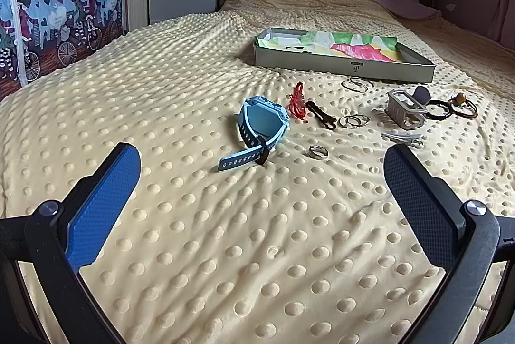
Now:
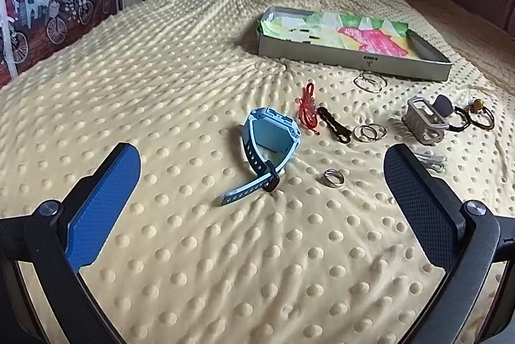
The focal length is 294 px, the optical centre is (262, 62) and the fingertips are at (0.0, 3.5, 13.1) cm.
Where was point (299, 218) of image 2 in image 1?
[286, 180]
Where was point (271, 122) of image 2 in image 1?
[262, 107]
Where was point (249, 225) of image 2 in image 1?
[242, 186]
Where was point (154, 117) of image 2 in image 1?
[162, 106]
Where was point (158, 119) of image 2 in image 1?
[166, 107]
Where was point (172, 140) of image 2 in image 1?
[177, 122]
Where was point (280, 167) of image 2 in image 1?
[270, 141]
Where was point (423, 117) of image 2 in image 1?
[402, 105]
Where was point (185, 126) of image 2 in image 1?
[188, 113]
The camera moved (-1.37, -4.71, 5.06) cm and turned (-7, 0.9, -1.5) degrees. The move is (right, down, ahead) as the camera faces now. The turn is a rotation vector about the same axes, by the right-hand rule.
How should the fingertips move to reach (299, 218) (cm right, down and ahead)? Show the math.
Match in image 1: (286, 180)
Lens distortion: too large to triangulate
Depth by eye ~ 20.4 cm
Right of the camera ~ 2.9 cm
Down from the camera ~ 12.1 cm
Offset = (right, down, depth) - fingertips = (2.9, 12.1, 20.4) - (0.0, 3.5, 13.1) = (2.9, 8.6, 7.3) cm
Would closing now pinch that exact spot? no
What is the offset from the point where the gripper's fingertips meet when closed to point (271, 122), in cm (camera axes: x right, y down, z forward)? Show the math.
Match in image 1: (262, 107)
Lens distortion: small
Without the rotation = (262, 107) rotated by (7, -0.9, 1.5) degrees = (257, 71)
Parallax in y = 71 - 122 = -51 px
Pixels from centre = 71 - 62 = 9 px
Depth = (focal length * move down - pixels from centre * move ahead) / parallax = (294 * (-4.71) - 9 * 5.06) / (-51) = (-1384.74 - 45.54) / (-51) = -1430.28 / (-51) = 28.0 cm
Right of the camera = (x - centre x) * depth / focal length = (271 - 262) * 28.0 / 294 = 0.9 cm
Down from the camera = (y - centre y) * depth / focal length = (122 - 62) * 28.0 / 294 = 5.7 cm
Offset = (right, down, depth) - fingertips = (0.9, 5.7, 28.0) - (0.0, 3.5, 13.1) = (0.9, 2.2, 14.9) cm
Would closing now pinch that exact spot? no
